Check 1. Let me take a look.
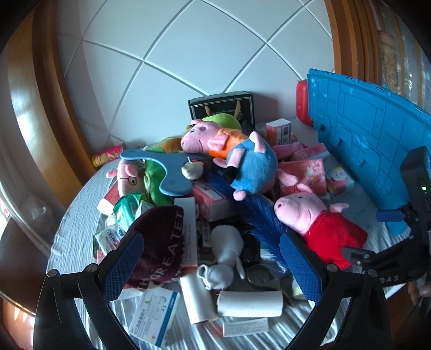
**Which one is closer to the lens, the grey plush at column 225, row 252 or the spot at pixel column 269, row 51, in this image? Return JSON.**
{"answer": "grey plush at column 225, row 252"}

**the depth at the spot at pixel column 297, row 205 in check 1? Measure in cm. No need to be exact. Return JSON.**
{"answer_cm": 25}

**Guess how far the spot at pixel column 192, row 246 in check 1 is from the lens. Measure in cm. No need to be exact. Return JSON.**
{"answer_cm": 26}

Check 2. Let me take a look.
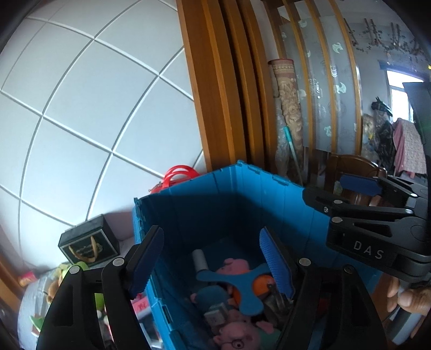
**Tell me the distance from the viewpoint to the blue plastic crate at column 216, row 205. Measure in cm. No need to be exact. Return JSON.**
{"answer_cm": 63}

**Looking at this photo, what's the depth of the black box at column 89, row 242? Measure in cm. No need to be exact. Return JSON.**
{"answer_cm": 55}

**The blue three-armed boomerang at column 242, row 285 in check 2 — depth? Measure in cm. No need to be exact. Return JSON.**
{"answer_cm": 37}

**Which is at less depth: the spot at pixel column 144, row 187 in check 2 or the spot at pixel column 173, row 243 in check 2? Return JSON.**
{"answer": "spot at pixel column 173, row 243 in check 2"}

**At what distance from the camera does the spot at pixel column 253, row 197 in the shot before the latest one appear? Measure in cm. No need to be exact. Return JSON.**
{"answer_cm": 30}

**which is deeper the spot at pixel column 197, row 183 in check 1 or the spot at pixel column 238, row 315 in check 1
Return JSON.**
{"answer": "spot at pixel column 197, row 183 in check 1"}

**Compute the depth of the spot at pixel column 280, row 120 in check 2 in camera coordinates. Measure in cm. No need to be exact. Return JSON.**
{"answer_cm": 99}

